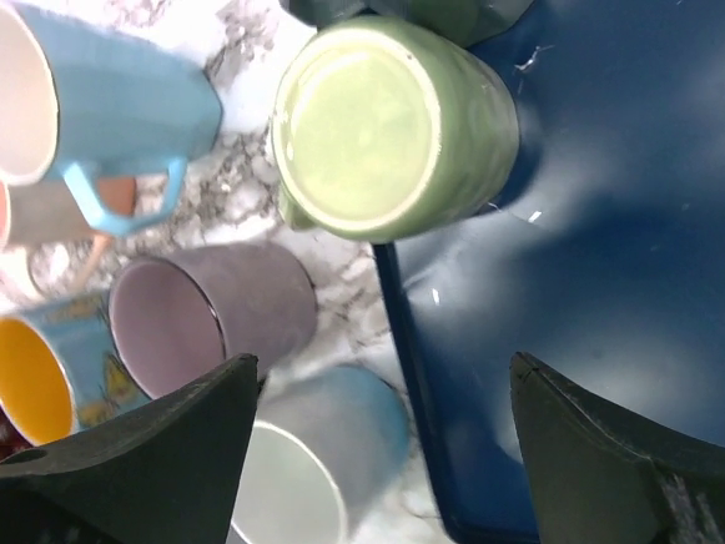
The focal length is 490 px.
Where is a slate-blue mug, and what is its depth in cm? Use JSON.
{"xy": [97, 102], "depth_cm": 22.9}
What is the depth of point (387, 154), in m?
0.176
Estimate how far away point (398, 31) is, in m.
0.166
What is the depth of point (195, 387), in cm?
11.5
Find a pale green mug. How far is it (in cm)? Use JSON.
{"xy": [394, 127], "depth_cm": 17.2}
